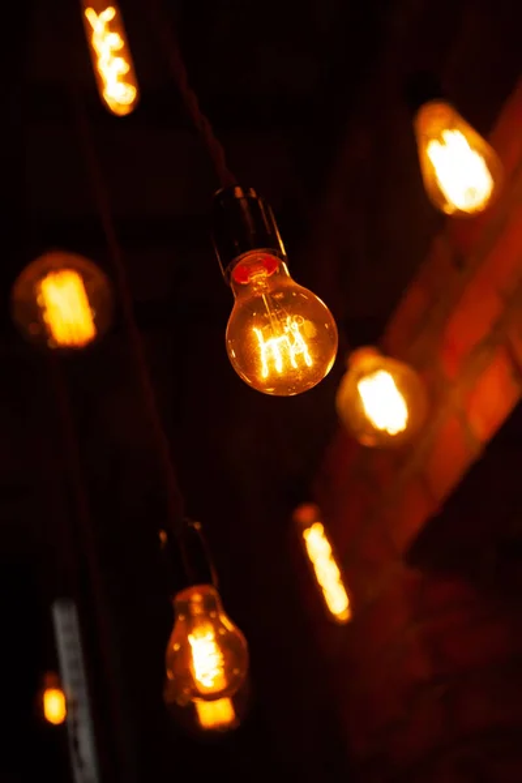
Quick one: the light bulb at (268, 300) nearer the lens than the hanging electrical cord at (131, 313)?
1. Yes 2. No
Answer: 1.
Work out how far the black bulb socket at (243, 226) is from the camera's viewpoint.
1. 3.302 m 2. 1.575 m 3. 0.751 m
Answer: 3.
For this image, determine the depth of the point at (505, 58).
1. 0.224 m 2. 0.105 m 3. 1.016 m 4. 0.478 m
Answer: 3.
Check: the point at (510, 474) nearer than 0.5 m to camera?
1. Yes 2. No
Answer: 2.
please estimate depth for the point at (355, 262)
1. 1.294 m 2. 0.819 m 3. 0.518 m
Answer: 1.
